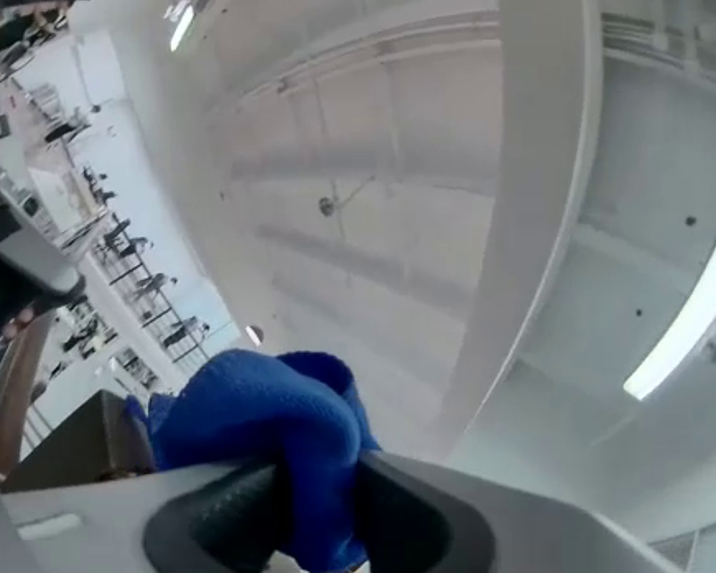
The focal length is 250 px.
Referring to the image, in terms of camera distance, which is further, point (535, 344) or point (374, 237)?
point (374, 237)

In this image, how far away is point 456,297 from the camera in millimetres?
2873

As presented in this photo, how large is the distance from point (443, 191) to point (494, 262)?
1814 millimetres

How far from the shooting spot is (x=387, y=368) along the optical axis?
14.874 ft

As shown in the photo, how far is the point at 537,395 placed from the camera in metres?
2.450

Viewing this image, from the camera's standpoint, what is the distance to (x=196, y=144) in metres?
4.544

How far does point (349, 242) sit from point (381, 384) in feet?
9.833

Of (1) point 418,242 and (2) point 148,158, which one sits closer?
(1) point 418,242

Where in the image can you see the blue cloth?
(260, 428)

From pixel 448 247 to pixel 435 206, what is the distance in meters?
0.453

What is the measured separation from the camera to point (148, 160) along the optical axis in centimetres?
520.6

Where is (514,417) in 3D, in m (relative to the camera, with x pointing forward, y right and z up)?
(2.336, 1.788, -1.375)

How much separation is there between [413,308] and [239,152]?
4.249 m

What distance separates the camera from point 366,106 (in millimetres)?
2381

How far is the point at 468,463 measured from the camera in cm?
205.1

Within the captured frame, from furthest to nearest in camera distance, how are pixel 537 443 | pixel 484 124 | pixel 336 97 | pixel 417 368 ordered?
pixel 417 368 → pixel 336 97 → pixel 537 443 → pixel 484 124

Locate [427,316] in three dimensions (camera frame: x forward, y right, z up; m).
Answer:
(3.331, 0.940, -0.396)

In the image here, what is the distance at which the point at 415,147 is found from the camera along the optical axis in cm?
231.4
